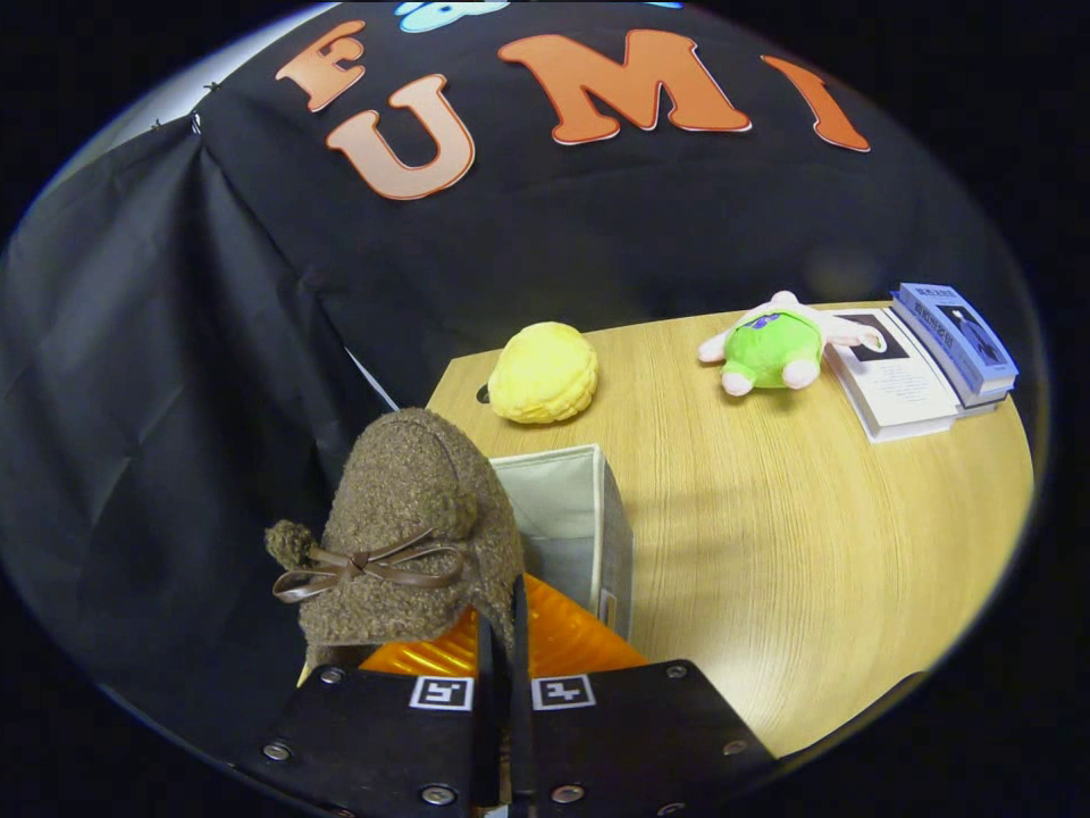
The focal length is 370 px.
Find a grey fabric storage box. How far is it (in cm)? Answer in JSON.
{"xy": [562, 490], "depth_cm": 28.7}
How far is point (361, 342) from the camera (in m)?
0.956
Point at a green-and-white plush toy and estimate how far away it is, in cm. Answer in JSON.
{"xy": [769, 348], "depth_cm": 34.1}
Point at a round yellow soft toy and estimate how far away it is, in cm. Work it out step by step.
Location: (546, 370)
Endpoints: (492, 372), (596, 372)
Span in pixels = 596 − 492 = 104 px
True span ≈ 14.3 cm
Distance from the camera = focal length × true span / span in pixels = 370 × 14.3 / 104 = 50.9 cm
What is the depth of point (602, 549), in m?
0.203
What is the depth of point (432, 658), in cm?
8.2
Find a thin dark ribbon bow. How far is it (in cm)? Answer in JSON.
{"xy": [375, 564], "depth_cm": 11.3}
